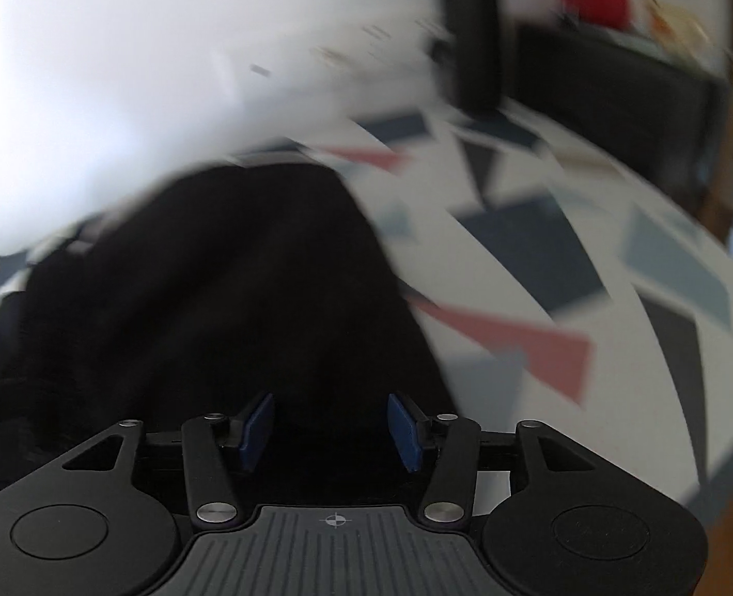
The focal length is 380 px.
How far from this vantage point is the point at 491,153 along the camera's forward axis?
0.430 m

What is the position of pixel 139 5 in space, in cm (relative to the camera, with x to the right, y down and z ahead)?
(-27.1, -37.3, 31.4)

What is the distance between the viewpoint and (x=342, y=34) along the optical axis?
44.5 cm

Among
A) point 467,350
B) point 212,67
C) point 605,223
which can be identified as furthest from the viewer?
point 212,67

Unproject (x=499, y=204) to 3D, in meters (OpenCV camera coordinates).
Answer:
(0.131, -0.091, 0.355)

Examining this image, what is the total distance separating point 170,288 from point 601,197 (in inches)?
16.27

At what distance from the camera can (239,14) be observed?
38.0 centimetres

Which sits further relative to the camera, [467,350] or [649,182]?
[649,182]

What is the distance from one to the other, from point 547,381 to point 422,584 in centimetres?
21.3

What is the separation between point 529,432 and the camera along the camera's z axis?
3.37 inches

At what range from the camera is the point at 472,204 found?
360 mm

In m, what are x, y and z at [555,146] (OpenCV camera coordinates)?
(0.254, -0.200, 0.439)

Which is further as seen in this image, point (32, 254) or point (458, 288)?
point (32, 254)

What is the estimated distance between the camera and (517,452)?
0.083 m

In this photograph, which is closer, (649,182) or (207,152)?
(649,182)

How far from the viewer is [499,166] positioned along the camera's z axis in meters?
0.408

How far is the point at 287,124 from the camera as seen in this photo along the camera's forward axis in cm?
51.0

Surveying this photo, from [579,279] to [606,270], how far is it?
32 millimetres

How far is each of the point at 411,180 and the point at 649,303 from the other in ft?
0.876

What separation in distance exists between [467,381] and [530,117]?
1.530 feet

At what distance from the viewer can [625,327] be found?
0.797 feet

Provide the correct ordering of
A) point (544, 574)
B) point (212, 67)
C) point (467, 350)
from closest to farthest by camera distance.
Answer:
point (544, 574), point (467, 350), point (212, 67)

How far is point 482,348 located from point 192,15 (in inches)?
19.76
